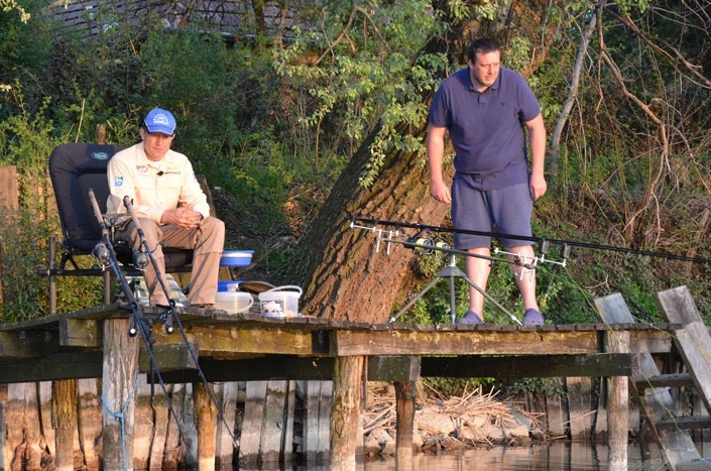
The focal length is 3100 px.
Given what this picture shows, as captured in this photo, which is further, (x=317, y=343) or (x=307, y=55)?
(x=307, y=55)

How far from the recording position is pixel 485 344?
1838 centimetres

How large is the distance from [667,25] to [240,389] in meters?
13.7

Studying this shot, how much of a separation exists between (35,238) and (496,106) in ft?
27.5

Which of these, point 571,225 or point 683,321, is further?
point 571,225

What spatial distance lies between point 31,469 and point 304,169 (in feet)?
34.3

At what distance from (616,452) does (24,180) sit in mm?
8972

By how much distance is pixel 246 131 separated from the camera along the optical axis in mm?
36258

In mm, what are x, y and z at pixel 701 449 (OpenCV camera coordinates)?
(3231, 1997, 29051)

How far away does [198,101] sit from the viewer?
34.3m

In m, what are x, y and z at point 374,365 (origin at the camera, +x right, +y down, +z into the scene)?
(0.12, 0.82, 19.53)

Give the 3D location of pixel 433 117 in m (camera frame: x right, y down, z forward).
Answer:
(0.49, -0.74, 19.52)

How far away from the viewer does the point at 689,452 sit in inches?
856

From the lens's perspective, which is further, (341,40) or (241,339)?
(341,40)

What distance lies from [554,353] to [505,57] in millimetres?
5631

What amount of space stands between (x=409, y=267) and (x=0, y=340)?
11.2 meters

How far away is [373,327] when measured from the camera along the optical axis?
17.5m

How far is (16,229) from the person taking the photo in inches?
1050

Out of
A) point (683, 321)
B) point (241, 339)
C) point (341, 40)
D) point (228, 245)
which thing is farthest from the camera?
point (228, 245)

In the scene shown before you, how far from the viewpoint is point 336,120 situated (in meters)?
33.8

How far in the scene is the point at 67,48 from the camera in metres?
35.8

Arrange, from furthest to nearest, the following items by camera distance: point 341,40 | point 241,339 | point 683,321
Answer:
point 341,40 > point 683,321 > point 241,339

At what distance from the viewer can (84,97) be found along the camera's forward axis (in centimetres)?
3457
